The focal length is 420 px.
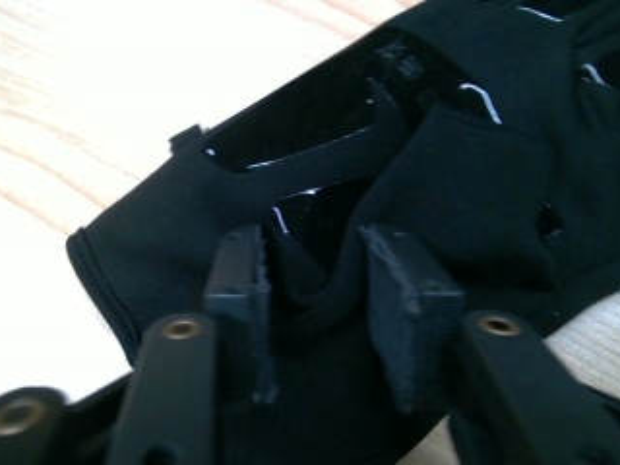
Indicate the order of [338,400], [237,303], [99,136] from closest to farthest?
[237,303] → [338,400] → [99,136]

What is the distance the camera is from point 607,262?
100 mm

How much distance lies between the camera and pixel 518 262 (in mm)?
99

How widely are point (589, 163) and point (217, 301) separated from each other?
0.300 feet

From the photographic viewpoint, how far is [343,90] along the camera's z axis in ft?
0.36

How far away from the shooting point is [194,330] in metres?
0.07

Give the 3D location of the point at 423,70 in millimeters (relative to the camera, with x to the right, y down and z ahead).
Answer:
(28, -41, 109)

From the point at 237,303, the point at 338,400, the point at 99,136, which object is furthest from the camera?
the point at 99,136

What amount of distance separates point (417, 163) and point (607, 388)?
0.07 m

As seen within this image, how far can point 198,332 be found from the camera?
6.8cm

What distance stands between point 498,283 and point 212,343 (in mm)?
69

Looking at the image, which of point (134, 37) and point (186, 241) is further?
point (134, 37)

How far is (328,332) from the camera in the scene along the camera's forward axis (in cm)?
9.6

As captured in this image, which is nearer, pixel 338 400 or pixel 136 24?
pixel 338 400

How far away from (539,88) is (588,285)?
0.05 meters

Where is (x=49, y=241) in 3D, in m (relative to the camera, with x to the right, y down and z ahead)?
(-0.080, 0.003, 0.123)

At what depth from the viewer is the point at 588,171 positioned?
0.337ft

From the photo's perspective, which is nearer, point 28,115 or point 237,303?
point 237,303

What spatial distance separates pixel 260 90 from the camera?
5.40 inches

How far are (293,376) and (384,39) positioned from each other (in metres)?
0.09

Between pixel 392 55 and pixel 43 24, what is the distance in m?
0.13

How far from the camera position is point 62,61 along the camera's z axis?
14.2cm

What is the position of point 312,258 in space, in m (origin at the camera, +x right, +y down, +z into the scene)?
(0.000, 0.006, 0.101)
